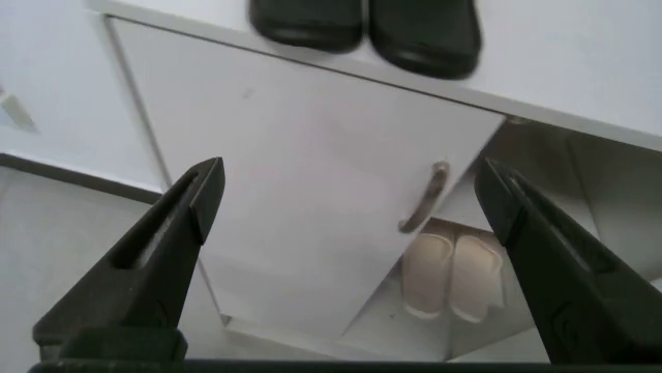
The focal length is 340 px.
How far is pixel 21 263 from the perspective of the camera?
2.534 ft

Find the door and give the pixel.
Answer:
[290, 176]

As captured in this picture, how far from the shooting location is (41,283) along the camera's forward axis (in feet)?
2.471

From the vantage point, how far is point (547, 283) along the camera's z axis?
8.5 cm

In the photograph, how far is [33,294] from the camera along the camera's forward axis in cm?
74.1

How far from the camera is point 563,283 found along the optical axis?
0.079 meters
